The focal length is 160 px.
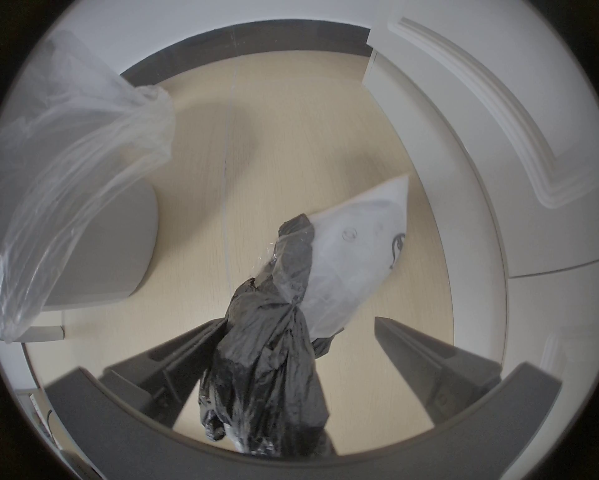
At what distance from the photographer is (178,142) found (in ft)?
0.620

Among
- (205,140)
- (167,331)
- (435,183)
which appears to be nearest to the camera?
(167,331)

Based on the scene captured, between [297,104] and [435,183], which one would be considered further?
[297,104]

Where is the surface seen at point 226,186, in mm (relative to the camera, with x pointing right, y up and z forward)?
(-86, 64, 176)

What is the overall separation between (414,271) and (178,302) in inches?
10.74

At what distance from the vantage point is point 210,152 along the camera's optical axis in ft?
0.610

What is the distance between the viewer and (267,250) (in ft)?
0.545

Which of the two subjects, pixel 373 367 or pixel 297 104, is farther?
pixel 297 104

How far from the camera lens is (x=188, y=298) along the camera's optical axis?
0.147m

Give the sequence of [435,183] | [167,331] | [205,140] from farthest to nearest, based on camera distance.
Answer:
[205,140] → [435,183] → [167,331]

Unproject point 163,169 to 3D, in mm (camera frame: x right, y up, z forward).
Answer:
(-196, 103, 178)

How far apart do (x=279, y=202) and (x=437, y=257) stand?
214 millimetres

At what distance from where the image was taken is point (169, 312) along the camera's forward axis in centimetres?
14.1

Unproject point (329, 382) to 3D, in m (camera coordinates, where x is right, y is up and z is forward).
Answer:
(0.032, -0.151, 0.137)

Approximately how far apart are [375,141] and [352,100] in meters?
0.105

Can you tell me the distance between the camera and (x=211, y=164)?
0.182 m

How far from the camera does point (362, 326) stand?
0.152 metres

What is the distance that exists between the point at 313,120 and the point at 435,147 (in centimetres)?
17.2

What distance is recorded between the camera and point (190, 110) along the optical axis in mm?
206

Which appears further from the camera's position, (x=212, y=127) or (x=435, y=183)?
(x=212, y=127)

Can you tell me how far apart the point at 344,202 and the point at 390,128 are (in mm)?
175

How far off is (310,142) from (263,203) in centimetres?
10.7

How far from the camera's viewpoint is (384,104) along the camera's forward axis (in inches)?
8.31
